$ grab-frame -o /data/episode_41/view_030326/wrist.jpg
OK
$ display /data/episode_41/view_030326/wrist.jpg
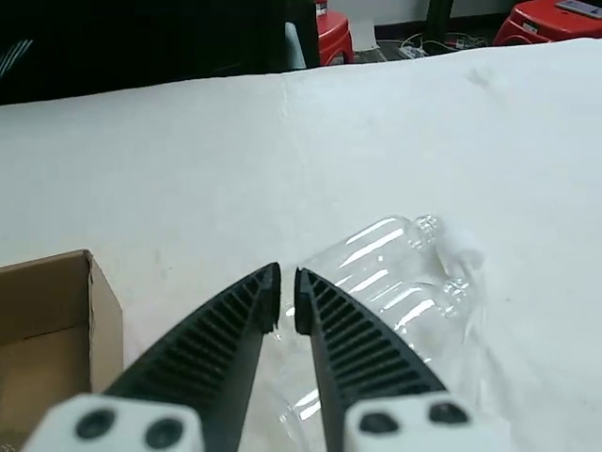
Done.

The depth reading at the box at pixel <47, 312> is 0.22 m.
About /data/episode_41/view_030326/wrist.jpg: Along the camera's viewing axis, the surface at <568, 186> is 0.32 m out.
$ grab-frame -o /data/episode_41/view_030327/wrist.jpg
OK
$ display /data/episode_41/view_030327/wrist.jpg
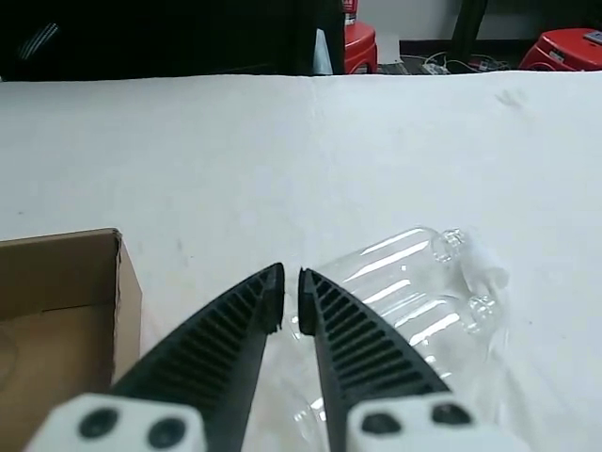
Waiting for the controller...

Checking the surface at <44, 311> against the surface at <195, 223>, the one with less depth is the surface at <44, 311>.
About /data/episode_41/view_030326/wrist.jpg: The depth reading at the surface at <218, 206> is 0.31 m.
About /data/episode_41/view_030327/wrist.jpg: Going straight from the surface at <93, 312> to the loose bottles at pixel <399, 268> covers 0.18 m.
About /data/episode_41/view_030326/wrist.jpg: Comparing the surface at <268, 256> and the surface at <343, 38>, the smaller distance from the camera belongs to the surface at <268, 256>.
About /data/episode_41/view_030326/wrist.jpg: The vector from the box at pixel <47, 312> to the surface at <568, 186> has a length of 0.35 m.
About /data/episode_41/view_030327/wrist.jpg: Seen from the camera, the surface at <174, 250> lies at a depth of 0.27 m.
